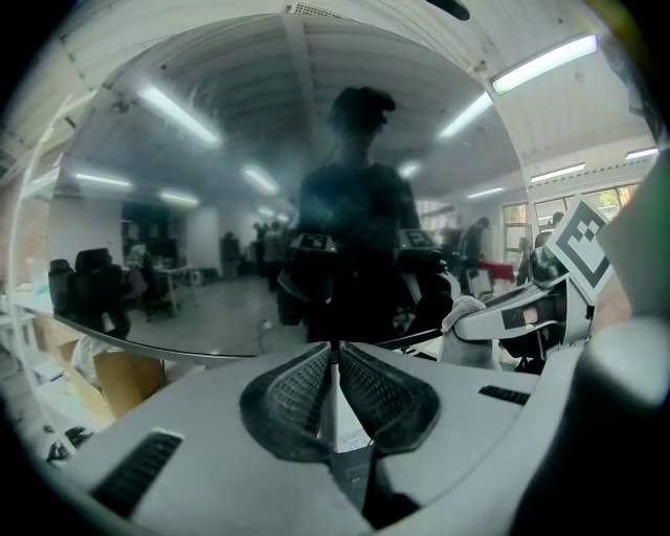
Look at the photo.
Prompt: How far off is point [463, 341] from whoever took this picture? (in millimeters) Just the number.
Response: 131

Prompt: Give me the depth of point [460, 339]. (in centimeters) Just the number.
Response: 13.5

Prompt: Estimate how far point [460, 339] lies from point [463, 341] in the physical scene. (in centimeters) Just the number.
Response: 0.4

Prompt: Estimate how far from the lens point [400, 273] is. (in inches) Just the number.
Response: 8.5

